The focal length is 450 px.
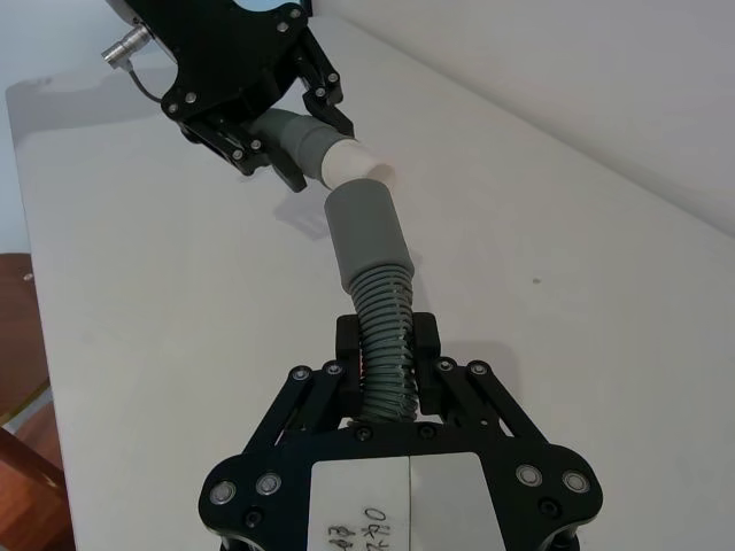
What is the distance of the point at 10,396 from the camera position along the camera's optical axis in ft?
1.556

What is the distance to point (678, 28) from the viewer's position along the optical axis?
0.316 metres

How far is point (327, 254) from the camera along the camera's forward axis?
0.360 metres

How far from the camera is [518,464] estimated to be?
0.108 metres

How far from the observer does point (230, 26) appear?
0.227 metres

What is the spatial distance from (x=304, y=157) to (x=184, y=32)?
0.094 m

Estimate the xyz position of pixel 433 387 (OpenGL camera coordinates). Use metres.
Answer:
(0.021, -0.037, -0.148)

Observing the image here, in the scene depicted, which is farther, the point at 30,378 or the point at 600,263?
the point at 30,378

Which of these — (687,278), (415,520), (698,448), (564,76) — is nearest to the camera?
(415,520)

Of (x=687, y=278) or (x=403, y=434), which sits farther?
(x=687, y=278)

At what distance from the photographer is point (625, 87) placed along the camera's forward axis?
37.1cm

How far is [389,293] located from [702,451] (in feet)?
0.685

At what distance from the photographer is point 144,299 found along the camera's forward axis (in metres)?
0.348

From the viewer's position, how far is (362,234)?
174 millimetres

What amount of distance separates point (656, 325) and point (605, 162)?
191 millimetres

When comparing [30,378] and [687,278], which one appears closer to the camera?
[687,278]

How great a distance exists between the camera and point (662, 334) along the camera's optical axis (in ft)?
0.946

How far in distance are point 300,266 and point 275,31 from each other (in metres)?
0.173

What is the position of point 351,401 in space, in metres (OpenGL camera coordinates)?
(-0.006, -0.042, -0.150)

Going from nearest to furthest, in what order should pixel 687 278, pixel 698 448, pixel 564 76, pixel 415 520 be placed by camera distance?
1. pixel 415 520
2. pixel 698 448
3. pixel 687 278
4. pixel 564 76

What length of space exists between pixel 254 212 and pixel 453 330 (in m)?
0.205

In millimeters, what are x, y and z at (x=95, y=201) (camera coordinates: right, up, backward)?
(-265, 72, -433)

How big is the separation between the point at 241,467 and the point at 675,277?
0.325 m
